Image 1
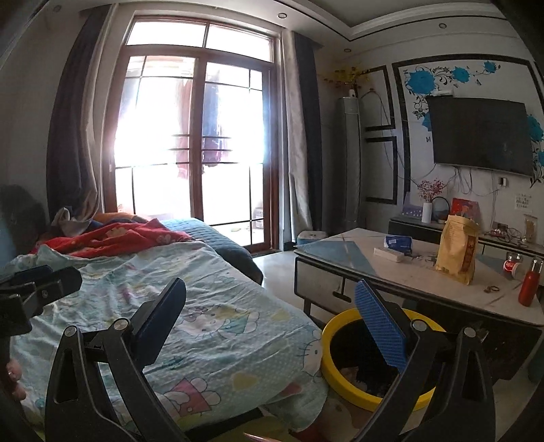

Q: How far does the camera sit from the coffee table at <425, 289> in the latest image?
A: around 1.9ft
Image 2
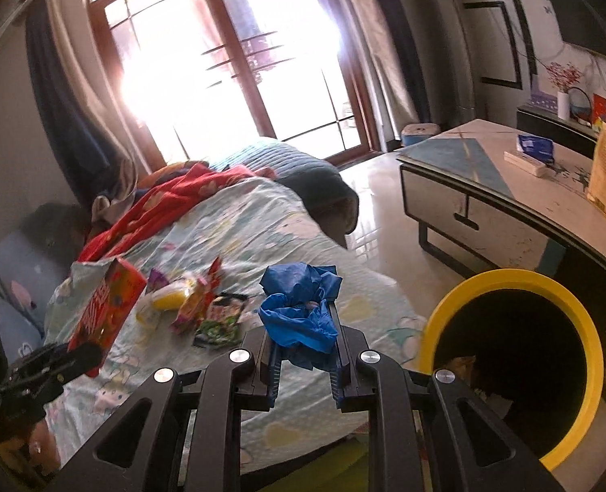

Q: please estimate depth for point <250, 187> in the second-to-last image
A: around 7.2ft
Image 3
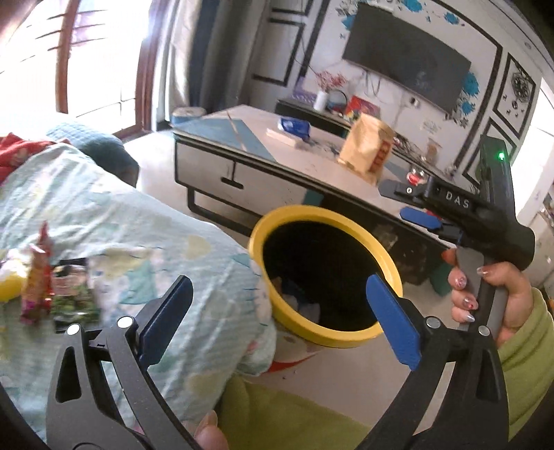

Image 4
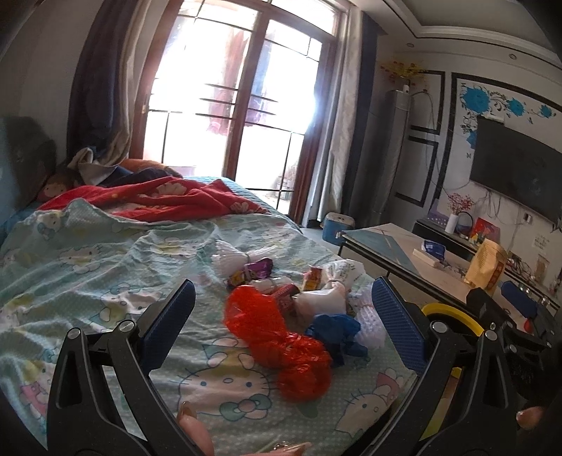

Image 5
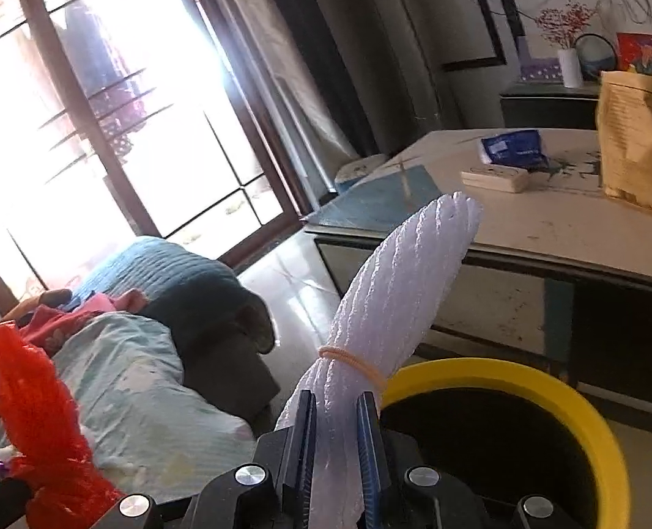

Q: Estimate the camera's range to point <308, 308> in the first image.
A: around 3.6ft
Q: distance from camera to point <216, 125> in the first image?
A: around 6.1ft
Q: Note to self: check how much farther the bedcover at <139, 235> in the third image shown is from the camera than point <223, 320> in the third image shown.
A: around 0.1ft
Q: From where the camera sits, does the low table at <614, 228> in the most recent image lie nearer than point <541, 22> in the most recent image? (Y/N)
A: Y
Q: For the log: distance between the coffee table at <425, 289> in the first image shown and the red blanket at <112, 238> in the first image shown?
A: around 3.7ft
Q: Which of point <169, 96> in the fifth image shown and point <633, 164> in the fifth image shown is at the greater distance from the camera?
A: point <169, 96> in the fifth image shown
